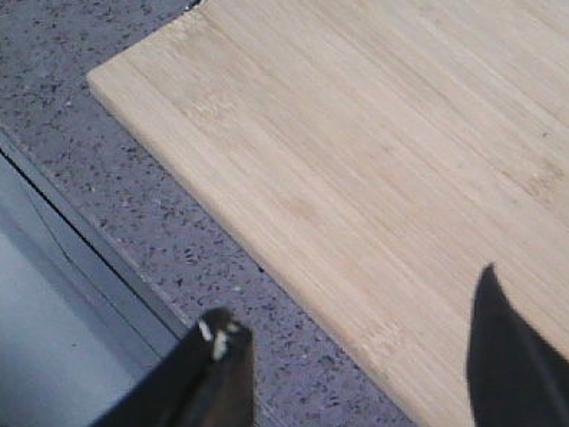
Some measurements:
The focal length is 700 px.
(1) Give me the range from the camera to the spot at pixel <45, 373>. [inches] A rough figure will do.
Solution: 44 inches
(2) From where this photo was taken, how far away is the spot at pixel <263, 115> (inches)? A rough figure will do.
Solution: 13 inches
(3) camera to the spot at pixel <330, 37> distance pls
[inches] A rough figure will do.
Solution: 14 inches
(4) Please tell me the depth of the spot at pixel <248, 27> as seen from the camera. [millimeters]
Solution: 358 millimeters
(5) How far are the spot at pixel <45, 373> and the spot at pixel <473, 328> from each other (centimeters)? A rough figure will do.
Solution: 112 centimeters
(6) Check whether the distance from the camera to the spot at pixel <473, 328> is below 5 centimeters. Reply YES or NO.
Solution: NO
